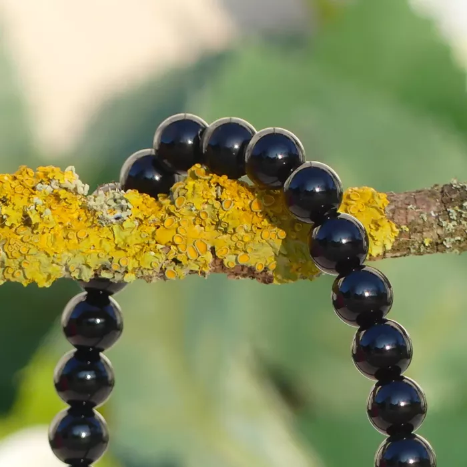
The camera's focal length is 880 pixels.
- Report the depth value at the string of black beads at <102, 325>.
A. 25.2 centimetres
B. 53.7 centimetres
C. 114.5 centimetres
D. 11.8 centimetres
- D
